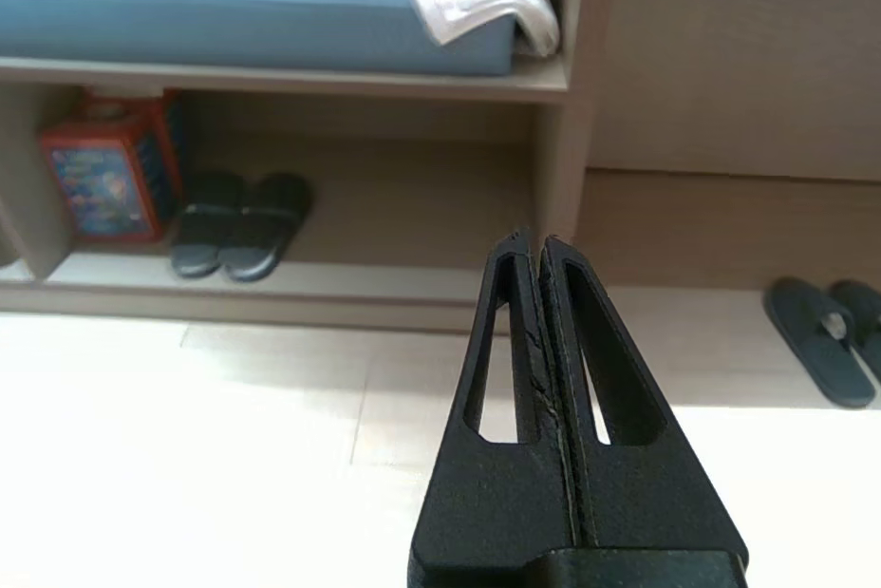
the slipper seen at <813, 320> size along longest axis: 9.9 inches
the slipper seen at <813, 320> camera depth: 39.7 inches
